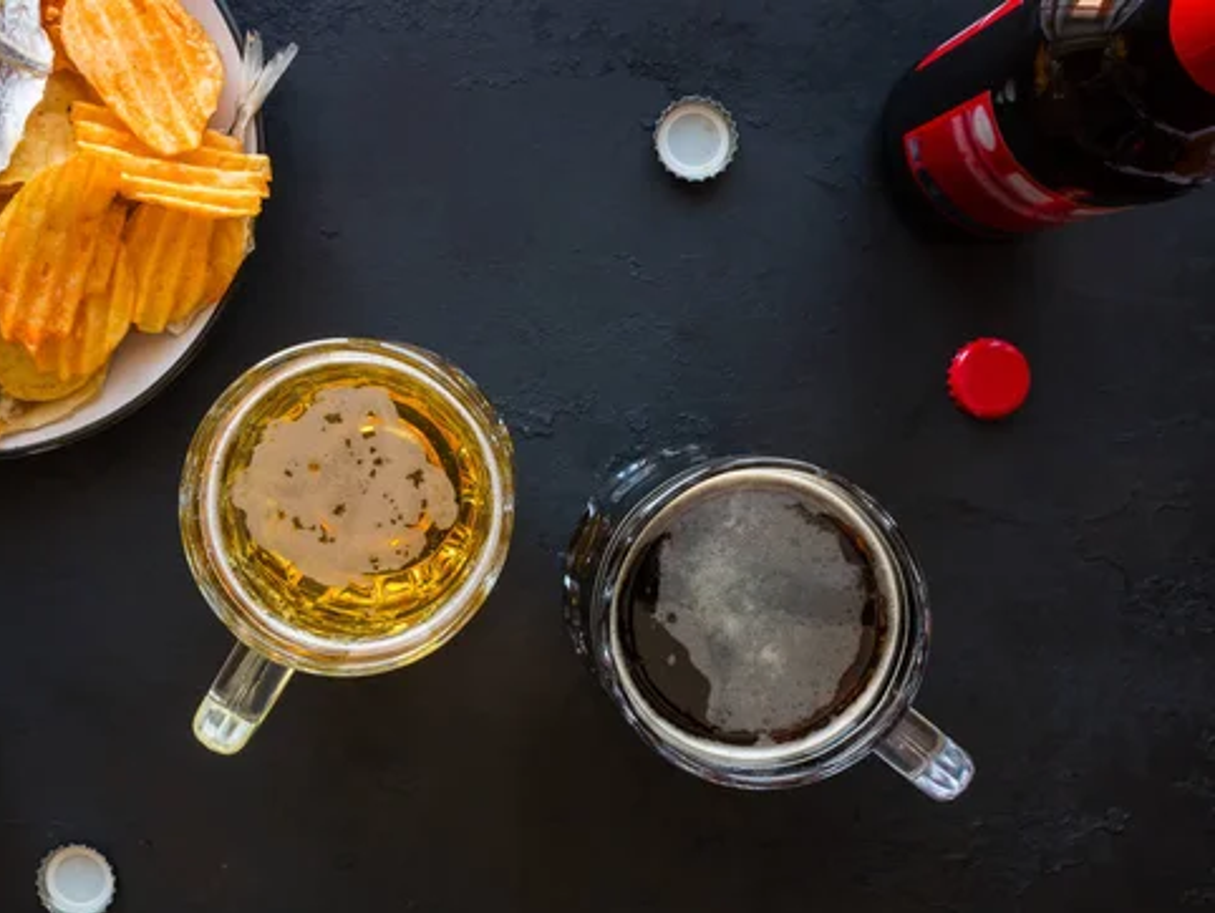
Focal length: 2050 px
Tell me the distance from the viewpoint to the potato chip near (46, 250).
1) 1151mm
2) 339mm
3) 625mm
3) 625mm
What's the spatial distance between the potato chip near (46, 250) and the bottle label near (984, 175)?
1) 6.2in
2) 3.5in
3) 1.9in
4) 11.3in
4) 11.3in
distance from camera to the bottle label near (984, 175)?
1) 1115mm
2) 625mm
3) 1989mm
2) 625mm
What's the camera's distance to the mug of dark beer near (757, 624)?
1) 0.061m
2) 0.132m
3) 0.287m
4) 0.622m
4) 0.622m
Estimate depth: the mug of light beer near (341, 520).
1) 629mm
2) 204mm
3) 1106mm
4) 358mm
1) 629mm
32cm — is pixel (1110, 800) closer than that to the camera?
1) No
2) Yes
1) No
